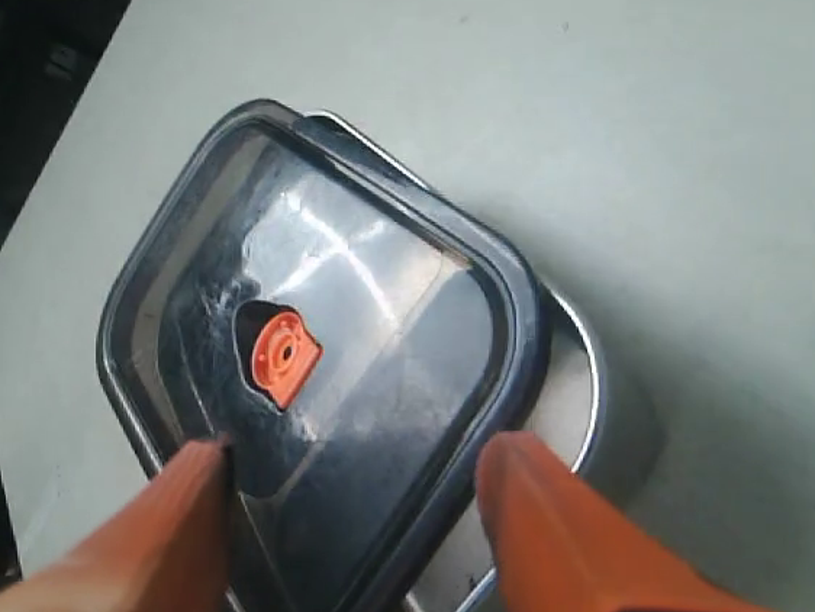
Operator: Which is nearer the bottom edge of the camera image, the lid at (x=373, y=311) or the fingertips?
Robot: the fingertips
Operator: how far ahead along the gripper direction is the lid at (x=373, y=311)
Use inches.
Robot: approximately 4.8 inches
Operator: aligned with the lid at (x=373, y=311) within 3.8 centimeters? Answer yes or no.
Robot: yes
